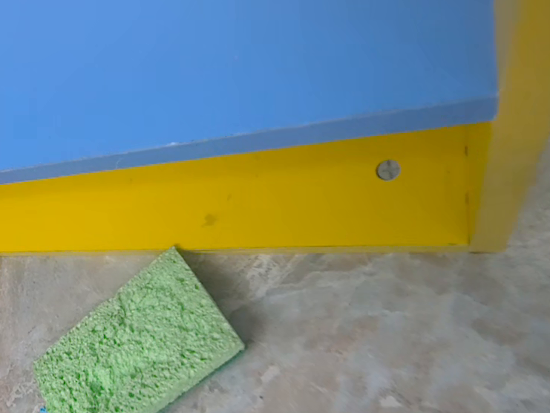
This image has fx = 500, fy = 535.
Does the green sponge @ [136, 354] appear closer to the camera than the surface at [474, 42] in this picture? Return a boolean.
false
Given the surface at [27, 23] and the surface at [92, 253], return the one closer to the camera. Use a full sentence.
Looking at the surface at [27, 23] and the surface at [92, 253], what sits nearer the lens is the surface at [27, 23].
Depth to the surface at [56, 261], please. Use a full sentence.
The camera sees the surface at [56, 261] at a depth of 334 mm.
distance the surface at [92, 253] and the surface at [56, 261]
Use a full sentence.
The real-world distance between the surface at [92, 253] and the surface at [56, 261] is approximately 33 mm.
Could you estimate how far the surface at [188, 37] is from the camera? Use a full sentence.
From the viewpoint of this photo, the surface at [188, 37] is 174 mm away.
what depth is the surface at [131, 250] at
Use a full sentence.
Judging by eye, the surface at [131, 250] is 310 mm from the camera.
